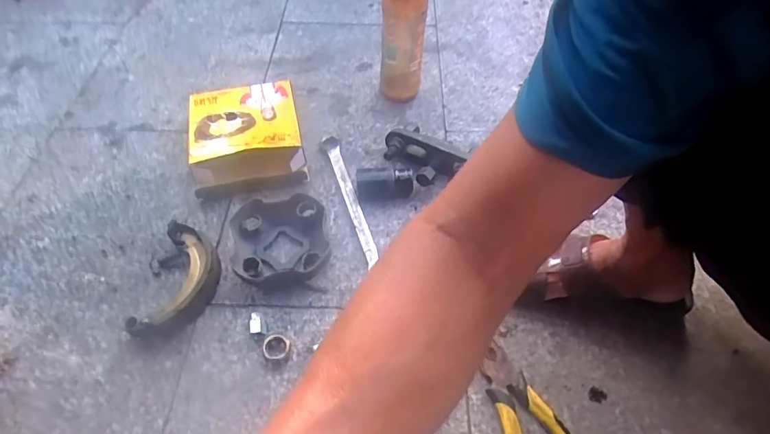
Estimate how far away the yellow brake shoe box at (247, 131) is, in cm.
67.4
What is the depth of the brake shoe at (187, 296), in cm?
54.0
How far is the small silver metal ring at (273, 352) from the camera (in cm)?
50.3
